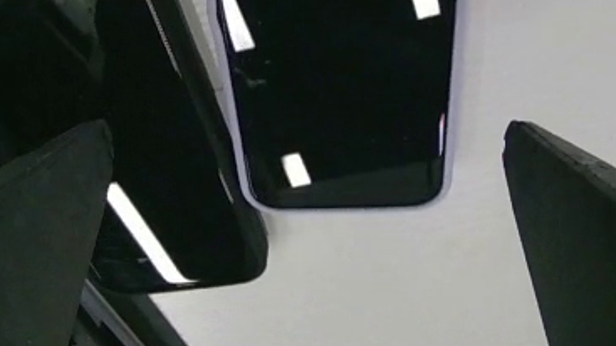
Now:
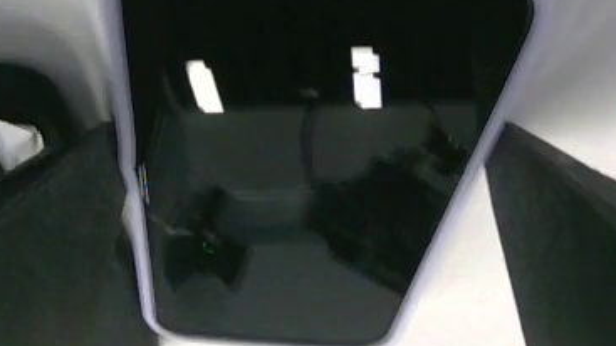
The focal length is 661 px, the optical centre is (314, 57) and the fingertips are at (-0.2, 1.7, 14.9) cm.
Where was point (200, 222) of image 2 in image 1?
[270, 66]
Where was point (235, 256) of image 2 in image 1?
[306, 104]
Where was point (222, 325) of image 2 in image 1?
[307, 195]
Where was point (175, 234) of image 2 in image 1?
[254, 84]
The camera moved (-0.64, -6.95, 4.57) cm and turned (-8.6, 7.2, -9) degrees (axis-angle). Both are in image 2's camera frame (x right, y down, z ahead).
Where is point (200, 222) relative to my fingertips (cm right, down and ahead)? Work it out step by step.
Match in image 1: (270, 66)
Lens distortion: small
Corrected for the turn = (270, 66) rotated by (8.6, -7.2, 9) degrees = (192, -48)
Shift in y = -48 - 222 = -270 px
Pixels from centre = -48 - 57 = -105 px
Depth = (focal length × move down - pixels from centre × move ahead) / shift = (661 × (-6.95) - (-105) × 4.57) / (-270) = (-4593.95 - (-479.85)) / (-270) = -4114.1 / (-270) = 15.2 cm
Right of the camera = (x - centre x) × depth / focal length = (200 - 314) × 15.2 / 661 = -2.6 cm
Down from the camera = (y - centre y) × depth / focal length = (222 - 57) × 15.2 / 661 = 3.8 cm
Offset = (right, down, depth) - fingertips = (-2.6, 3.8, 15.2) - (-0.2, 1.7, 14.9) = (-2.4, 2.1, 0.3) cm
Between the fingers? maybe
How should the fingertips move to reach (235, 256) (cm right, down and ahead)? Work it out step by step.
Match in image 1: (306, 104)
Lens distortion: small
Corrected for the turn = (306, 104) rotated by (8.6, -7.2, 9) degrees = (223, -4)
Shift in y = -4 - 256 = -260 px
Pixels from centre = -4 - 57 = -61 px
Depth = (focal length × move down - pixels from centre × move ahead) / shift = (661 × (-6.95) - (-61) × 4.57) / (-260) = (-4593.95 - (-278.77)) / (-260) = -4315.18 / (-260) = 16.6 cm
Right of the camera = (x - centre x) × depth / focal length = (235 - 314) × 16.6 / 661 = -2.0 cm
Down from the camera = (y - centre y) × depth / focal length = (256 - 57) × 16.6 / 661 = 5.0 cm
Offset = (right, down, depth) - fingertips = (-2.0, 5.0, 16.6) - (-0.2, 1.7, 14.9) = (-1.8, 3.3, 1.7) cm
Between the fingers? no
